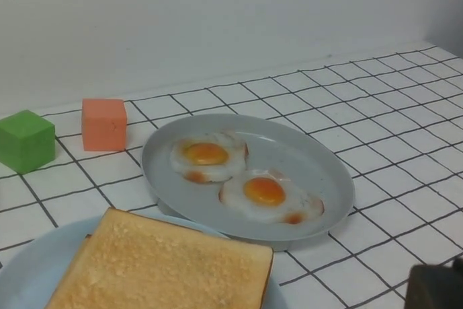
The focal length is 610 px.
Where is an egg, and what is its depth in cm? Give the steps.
Pixel: (258, 194)
Edge pixels: (218, 195), (318, 197)
Size in the image = √((318 − 218)² + (197 − 195)²) = 100 px
Physical size ≈ 9.8 cm
Distance from the camera = focal length × physical size ÷ size in the image = 610 × 9.8 ÷ 100 = 59.8 cm
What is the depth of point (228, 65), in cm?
74.0
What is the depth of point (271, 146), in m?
0.647
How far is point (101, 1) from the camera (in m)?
0.592
